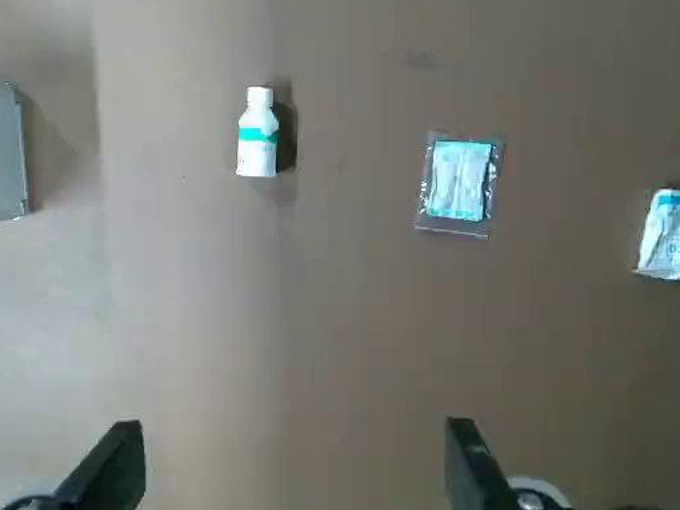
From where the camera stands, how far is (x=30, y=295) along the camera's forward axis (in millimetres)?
653

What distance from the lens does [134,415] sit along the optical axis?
68.1 cm

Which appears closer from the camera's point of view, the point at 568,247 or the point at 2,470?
the point at 568,247

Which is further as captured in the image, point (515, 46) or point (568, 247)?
point (568, 247)

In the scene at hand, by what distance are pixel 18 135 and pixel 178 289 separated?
26.2 centimetres

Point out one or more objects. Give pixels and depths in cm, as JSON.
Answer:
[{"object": "disinfectant", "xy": [256, 130], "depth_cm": 56.7}]

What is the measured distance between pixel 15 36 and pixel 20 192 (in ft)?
0.611

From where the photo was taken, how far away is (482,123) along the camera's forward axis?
60.4 cm

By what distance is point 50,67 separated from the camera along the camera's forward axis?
60.1 cm

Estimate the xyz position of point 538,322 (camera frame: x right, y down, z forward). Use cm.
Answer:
(24.5, 8.3, 64.7)

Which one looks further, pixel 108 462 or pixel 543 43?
pixel 543 43

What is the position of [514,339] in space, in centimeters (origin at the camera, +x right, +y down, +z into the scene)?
(21.7, 10.6, 65.2)

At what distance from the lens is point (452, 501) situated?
0.129m

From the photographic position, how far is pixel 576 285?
638mm

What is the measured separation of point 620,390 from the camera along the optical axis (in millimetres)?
661

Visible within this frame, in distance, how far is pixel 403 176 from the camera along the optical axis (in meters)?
0.617

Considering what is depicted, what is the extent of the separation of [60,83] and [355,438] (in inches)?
22.66

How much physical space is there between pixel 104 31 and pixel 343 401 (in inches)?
21.20
